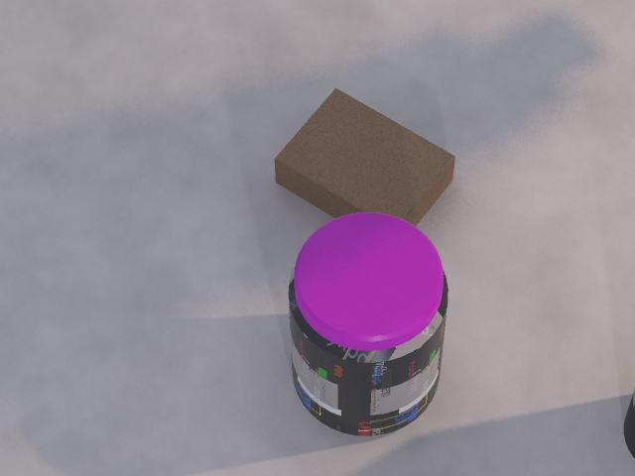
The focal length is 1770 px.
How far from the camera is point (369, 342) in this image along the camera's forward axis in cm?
95.4

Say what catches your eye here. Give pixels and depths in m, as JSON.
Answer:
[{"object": "jar", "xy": [367, 323], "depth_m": 0.956}]

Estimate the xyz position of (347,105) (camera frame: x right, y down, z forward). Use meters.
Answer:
(0.020, -0.085, 1.143)

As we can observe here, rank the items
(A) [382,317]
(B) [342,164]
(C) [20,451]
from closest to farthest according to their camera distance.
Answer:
(A) [382,317] < (C) [20,451] < (B) [342,164]

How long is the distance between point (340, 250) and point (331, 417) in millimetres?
115

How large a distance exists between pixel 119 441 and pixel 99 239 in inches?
5.60

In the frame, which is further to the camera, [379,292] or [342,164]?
[342,164]

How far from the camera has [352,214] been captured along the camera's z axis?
99.2 centimetres

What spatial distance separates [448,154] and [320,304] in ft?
0.660

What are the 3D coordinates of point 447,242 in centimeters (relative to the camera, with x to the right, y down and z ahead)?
(8.3, 0.3, 112.4)

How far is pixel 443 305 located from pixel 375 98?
0.791 ft

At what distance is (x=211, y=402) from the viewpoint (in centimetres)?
106.7

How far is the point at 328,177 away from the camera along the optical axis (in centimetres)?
111.5

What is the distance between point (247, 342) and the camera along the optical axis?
1.088 meters

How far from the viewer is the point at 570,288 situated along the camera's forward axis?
1.106m

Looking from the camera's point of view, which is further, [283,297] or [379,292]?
[283,297]

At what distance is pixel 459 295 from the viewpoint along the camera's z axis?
110.4 cm

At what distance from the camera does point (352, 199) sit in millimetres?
1106
